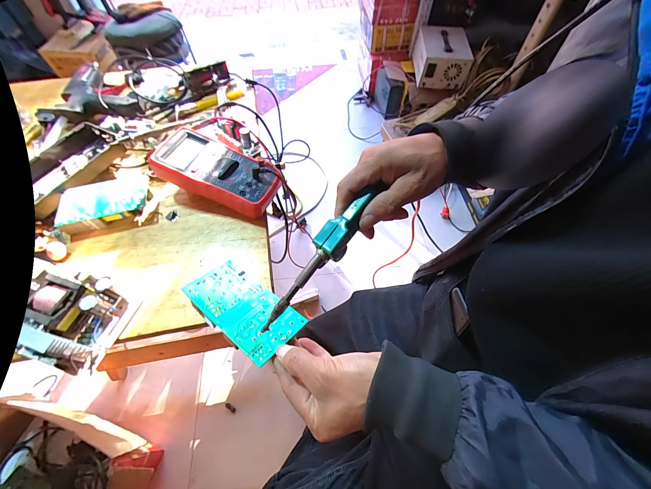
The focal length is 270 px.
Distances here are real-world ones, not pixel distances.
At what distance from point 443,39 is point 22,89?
1.380m

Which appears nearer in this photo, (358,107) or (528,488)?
(528,488)

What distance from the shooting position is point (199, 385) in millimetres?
802

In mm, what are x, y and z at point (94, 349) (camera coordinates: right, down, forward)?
(-271, 122, 322)

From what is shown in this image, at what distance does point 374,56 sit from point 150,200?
138.1cm

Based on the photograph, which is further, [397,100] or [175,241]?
[397,100]

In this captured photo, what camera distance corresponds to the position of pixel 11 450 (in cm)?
68.2

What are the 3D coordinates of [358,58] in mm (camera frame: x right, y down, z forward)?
(216, -1207, 1788)

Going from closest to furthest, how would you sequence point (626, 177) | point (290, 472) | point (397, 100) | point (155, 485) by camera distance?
point (626, 177) < point (290, 472) < point (155, 485) < point (397, 100)

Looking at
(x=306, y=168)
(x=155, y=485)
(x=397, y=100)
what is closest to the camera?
(x=155, y=485)

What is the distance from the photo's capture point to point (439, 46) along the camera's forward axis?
113.3 centimetres

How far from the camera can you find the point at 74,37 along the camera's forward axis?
1118mm

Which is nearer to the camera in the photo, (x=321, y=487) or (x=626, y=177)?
(x=626, y=177)

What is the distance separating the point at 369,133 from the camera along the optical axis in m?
1.364

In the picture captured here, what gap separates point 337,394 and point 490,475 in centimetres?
11.9

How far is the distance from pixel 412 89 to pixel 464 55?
23.6 centimetres

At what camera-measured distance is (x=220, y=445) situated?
0.723 m

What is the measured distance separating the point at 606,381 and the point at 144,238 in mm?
526

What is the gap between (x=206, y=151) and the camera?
1.394ft

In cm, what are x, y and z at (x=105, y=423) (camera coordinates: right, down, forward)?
(-52.7, 42.8, 65.9)

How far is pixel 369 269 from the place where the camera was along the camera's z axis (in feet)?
3.150

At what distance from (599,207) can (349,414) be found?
25.1cm

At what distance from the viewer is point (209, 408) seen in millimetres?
770
